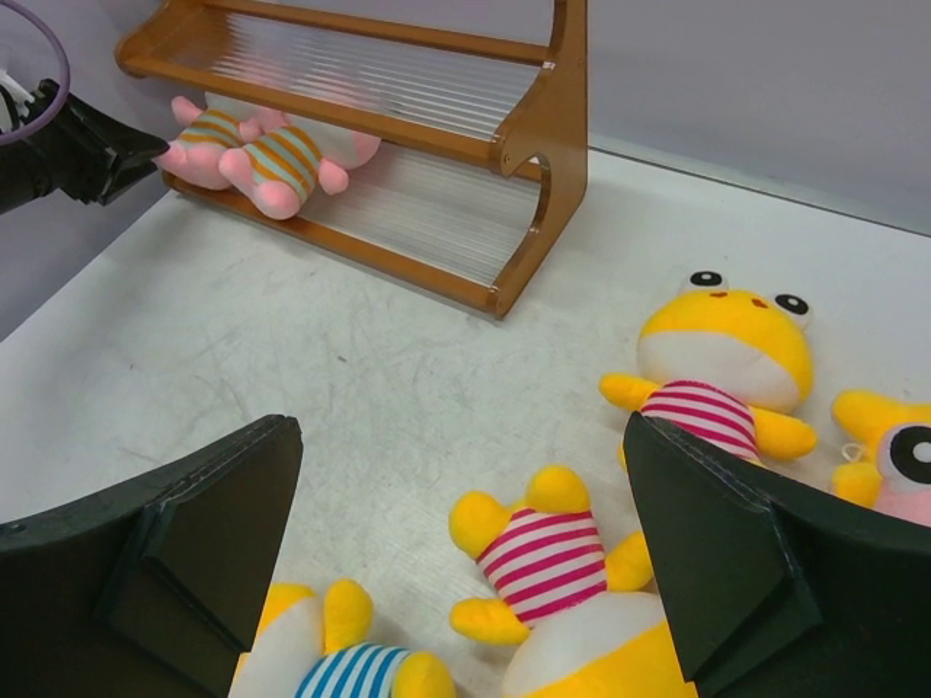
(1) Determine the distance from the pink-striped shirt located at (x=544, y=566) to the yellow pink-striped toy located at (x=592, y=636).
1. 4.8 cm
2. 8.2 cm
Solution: 1. 4.8 cm
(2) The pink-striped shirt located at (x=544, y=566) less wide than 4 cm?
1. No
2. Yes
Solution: 1. No
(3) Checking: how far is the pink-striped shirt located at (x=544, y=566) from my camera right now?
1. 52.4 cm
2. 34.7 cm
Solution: 2. 34.7 cm
